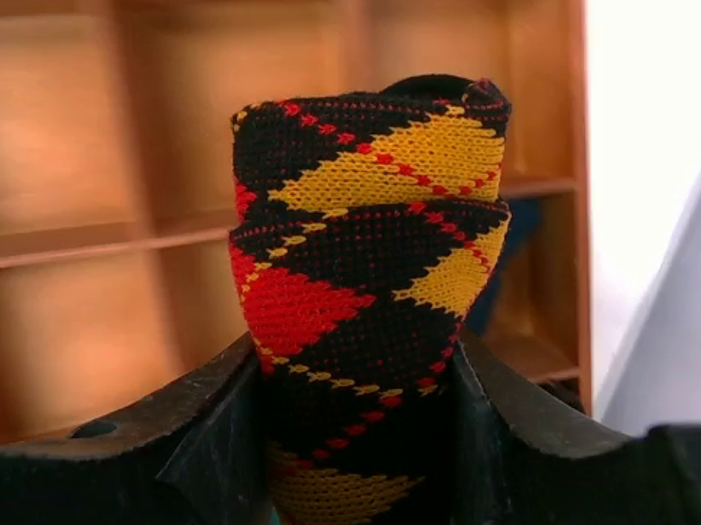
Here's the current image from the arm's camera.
From where this photo was taken, how far away is the spot at (205, 327)?

25.7 centimeters

Distance of the spot at (203, 233) from the lens?

21.2 centimeters

How far away from the viewer does the spot at (525, 25) sit?

24.6 centimeters

Quick check: how far is the spot at (203, 233) from the spot at (418, 368)?

13.0 centimeters

Say which is nearer to the lens: the spot at (418, 368) or the spot at (573, 369).

the spot at (418, 368)

